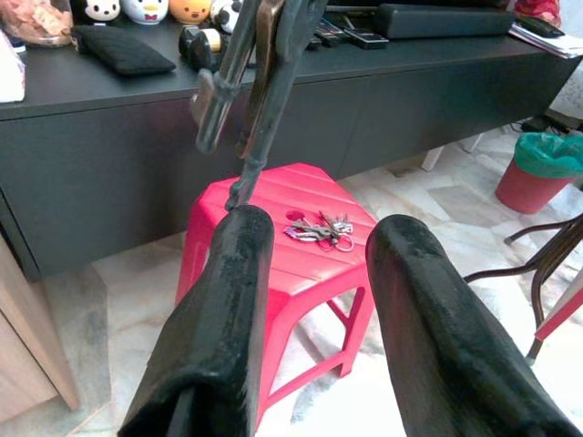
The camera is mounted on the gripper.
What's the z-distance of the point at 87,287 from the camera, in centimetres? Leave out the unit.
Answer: 95.3
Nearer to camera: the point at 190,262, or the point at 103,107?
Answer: point at 103,107
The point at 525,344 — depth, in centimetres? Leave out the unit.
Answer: 106.2
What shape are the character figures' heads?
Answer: The figures' heads are round.
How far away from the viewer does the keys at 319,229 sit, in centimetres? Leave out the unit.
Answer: 59.8
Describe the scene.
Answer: Two black gripper fingers reach toward a bright pink plastic stool on a pale marble-look floor. Behind it is a long dark cabinet with round character figures and other items on top. A bin with a green liner and part of a chair are on the right.
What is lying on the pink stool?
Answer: A bunch of keys.
